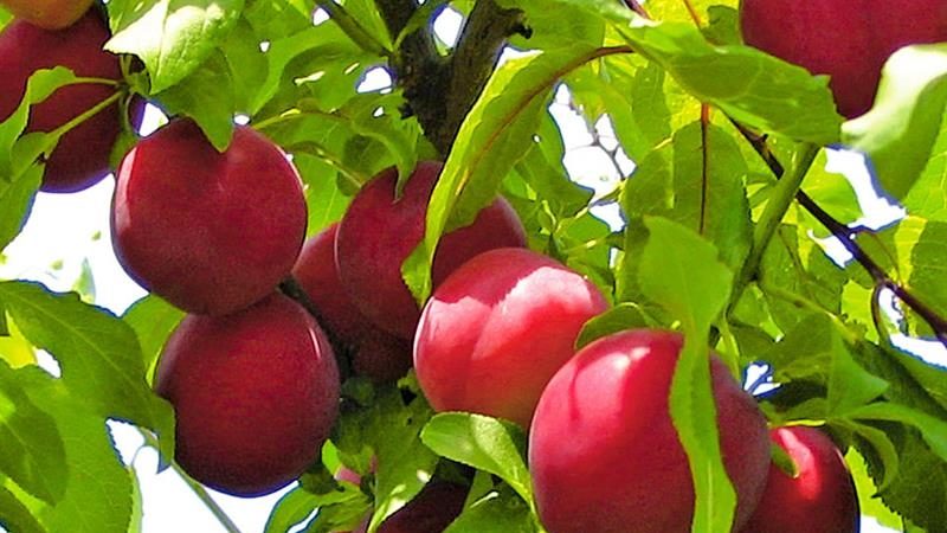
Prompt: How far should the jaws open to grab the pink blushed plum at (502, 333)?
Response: 48 millimeters wide.

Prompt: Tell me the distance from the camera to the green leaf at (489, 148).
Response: Estimated at 664 millimeters.

